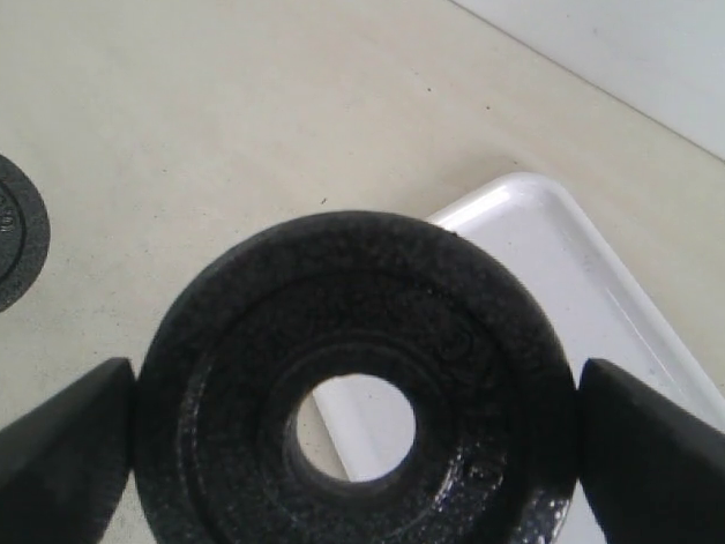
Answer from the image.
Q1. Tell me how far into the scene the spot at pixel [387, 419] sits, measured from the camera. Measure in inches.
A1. Maybe 3.6 inches.

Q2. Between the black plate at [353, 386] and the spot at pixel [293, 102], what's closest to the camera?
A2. The black plate at [353, 386].

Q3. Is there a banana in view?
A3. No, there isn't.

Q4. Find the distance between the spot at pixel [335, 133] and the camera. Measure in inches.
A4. Looks like 16.8 inches.

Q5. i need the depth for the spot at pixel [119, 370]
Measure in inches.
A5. Maybe 3.8 inches.

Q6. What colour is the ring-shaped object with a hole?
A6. The ring-shaped object is black.

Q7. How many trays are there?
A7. There is one tray.

